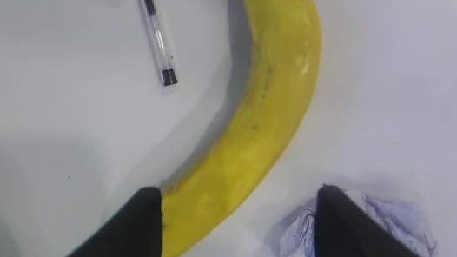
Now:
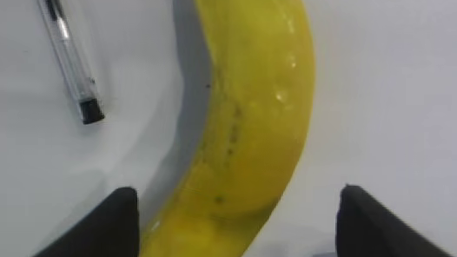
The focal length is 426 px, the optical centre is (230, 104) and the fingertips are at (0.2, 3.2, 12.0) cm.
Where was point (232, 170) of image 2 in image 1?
[264, 108]
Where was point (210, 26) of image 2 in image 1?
[254, 17]
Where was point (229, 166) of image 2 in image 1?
[263, 105]
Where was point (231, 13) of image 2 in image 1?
[268, 8]
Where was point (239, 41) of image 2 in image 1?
[272, 26]
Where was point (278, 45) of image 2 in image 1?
[298, 29]
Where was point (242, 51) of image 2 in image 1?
[274, 32]
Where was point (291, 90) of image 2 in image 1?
[305, 58]
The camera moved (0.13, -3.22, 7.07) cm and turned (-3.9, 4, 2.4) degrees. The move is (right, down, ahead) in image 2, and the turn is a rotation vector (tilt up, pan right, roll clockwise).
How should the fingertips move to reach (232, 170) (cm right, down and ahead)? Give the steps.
Same point in image 1: (264, 108)
Lens distortion: small
Corrected for the turn = (264, 108) rotated by (3.9, -4, -2.4) degrees = (234, 78)
Shift in y = 78 - 170 = -92 px
Pixels from centre = 78 - 104 = -26 px
Depth = (focal length · move down - pixels from centre · move ahead) / shift = (426 · (-3.22) - (-26) · 7.07) / (-92) = (-1371.72 - (-183.82)) / (-92) = -1187.9 / (-92) = 12.9 cm
Right of the camera = (x - centre x) · depth / focal length = (232 - 230) · 12.9 / 426 = 0.1 cm
Down from the camera = (y - centre y) · depth / focal length = (170 - 104) · 12.9 / 426 = 2.0 cm
Offset = (right, down, depth) - fingertips = (0.1, 2.0, 12.9) - (0.2, 3.2, 12.0) = (-0.1, -1.2, 0.9) cm
If I closed now, would that point be between the fingertips? maybe
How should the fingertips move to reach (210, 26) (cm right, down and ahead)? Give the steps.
Same point in image 1: (254, 17)
Lens distortion: small
Corrected for the turn = (254, 17) rotated by (3.9, -4, -2.4) degrees = (220, -14)
Shift in y = -14 - 26 = -40 px
Pixels from centre = -14 - 104 = -118 px
Depth = (focal length · move down - pixels from centre · move ahead) / shift = (426 · (-3.22) - (-118) · 7.07) / (-40) = (-1371.72 - (-834.26)) / (-40) = -537.46 / (-40) = 13.4 cm
Right of the camera = (x - centre x) · depth / focal length = (210 - 230) · 13.4 / 426 = -0.6 cm
Down from the camera = (y - centre y) · depth / focal length = (26 - 104) · 13.4 / 426 = -2.5 cm
Offset = (right, down, depth) - fingertips = (-0.6, -2.5, 13.4) - (0.2, 3.2, 12.0) = (-0.8, -5.7, 1.4) cm
If I closed now, would that point be between the fingertips? no
